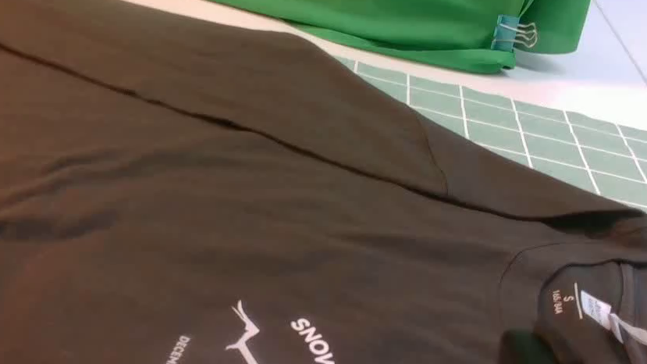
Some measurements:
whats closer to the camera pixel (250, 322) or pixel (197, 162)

Pixel (250, 322)

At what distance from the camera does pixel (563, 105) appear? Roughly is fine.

0.65 m

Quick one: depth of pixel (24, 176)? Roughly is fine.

0.40 m

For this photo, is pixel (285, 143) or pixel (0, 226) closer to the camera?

Pixel (0, 226)

